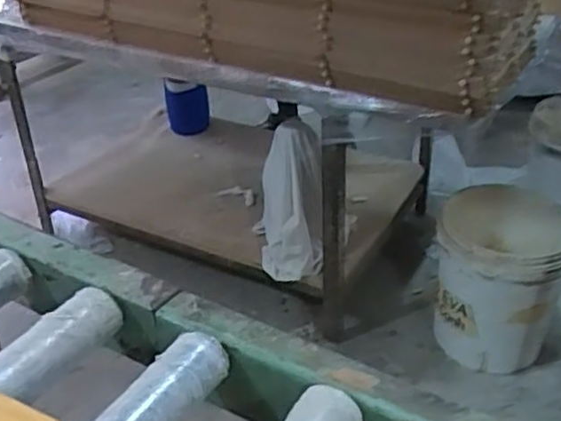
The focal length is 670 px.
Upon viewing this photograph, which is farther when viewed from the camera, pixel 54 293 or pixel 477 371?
pixel 477 371

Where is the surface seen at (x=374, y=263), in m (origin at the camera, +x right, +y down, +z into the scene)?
(0.262, 0.148, 1.876)

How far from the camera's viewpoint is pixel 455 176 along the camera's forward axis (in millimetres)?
2376

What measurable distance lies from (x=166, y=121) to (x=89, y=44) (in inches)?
37.61

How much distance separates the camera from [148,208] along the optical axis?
2040 millimetres

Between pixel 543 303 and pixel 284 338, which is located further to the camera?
pixel 543 303

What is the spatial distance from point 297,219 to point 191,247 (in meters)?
0.41

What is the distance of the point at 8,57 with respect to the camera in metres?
1.81

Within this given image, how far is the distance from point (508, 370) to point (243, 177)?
95.8 cm

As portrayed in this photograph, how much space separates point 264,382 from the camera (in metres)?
0.69

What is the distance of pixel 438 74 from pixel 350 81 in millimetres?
182

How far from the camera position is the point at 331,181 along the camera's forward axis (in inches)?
59.62

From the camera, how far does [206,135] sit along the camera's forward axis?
2397mm

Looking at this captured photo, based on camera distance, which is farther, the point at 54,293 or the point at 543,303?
the point at 543,303

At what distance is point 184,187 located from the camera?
2139mm

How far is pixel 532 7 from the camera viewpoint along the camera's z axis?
4.290 ft

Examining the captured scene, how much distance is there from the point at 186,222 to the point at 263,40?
2.607 ft

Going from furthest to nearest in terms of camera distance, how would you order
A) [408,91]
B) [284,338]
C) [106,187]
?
1. [106,187]
2. [408,91]
3. [284,338]

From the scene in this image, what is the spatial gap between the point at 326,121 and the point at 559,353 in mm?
876

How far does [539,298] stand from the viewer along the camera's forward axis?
1.48 meters

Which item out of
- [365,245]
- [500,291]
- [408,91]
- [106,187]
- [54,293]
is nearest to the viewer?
[54,293]

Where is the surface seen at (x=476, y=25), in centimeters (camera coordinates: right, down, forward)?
(31.6, -29.9, 107.8)

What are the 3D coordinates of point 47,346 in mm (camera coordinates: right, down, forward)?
(-239, 140, 693)
